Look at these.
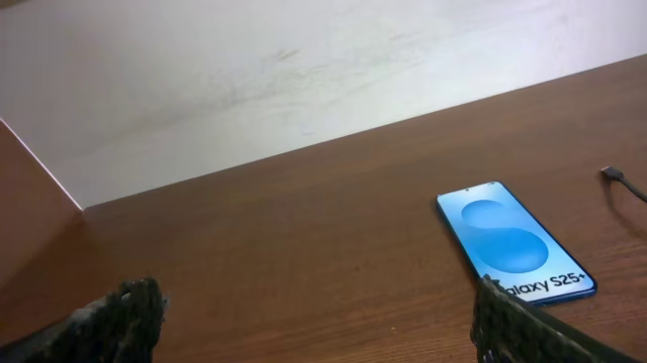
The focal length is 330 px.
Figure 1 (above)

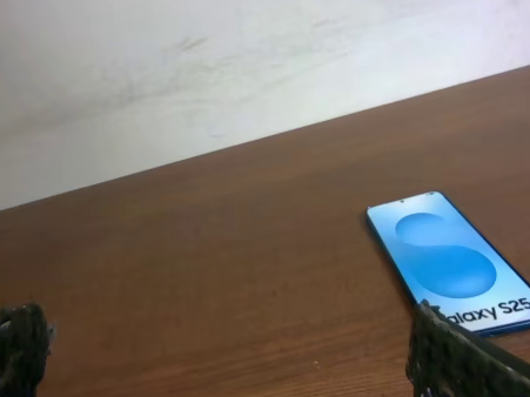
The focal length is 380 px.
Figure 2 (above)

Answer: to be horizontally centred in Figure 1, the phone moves left.
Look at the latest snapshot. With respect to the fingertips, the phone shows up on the right side of the frame.
